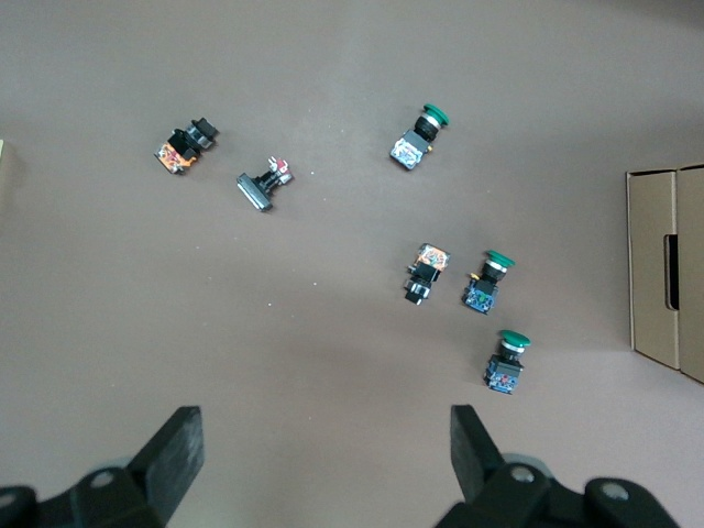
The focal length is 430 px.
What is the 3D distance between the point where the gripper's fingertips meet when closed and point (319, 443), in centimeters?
47.5

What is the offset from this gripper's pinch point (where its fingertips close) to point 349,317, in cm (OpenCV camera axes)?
(0.4, 1.0, 41.0)

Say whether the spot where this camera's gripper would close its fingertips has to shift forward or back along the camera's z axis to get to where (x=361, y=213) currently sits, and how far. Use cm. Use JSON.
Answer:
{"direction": "forward", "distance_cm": 39.3}

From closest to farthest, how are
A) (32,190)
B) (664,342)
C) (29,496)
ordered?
(29,496)
(664,342)
(32,190)

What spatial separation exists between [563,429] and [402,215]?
377mm

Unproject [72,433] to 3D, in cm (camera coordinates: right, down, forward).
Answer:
(-40.1, 23.9, 59.8)

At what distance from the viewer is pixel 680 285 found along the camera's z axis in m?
0.480

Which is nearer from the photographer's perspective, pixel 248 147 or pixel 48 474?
pixel 248 147

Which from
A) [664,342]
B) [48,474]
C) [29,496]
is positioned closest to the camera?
[29,496]

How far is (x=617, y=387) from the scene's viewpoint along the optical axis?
0.584 m

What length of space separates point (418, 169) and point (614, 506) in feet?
1.613

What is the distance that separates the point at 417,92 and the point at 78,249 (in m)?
0.490

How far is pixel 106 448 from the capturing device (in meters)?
0.600

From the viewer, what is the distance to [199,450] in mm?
150

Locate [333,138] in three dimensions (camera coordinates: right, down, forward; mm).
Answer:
(-27, -164, 545)

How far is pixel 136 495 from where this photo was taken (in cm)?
10.3

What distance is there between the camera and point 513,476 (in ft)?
0.341

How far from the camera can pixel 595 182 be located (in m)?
0.550

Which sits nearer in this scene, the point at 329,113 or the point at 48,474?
the point at 329,113

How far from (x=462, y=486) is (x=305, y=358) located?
466 mm

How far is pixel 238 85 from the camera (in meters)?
0.537

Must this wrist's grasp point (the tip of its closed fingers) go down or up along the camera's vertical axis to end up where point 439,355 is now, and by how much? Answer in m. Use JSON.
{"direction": "down", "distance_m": 0.063}

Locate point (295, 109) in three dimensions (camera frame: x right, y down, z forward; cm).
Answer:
(-7.6, -19.9, 54.1)

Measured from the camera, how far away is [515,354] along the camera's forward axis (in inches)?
21.88

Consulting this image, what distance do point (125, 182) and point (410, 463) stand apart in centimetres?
54.5

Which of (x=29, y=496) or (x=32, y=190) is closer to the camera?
(x=29, y=496)

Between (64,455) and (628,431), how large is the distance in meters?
0.800
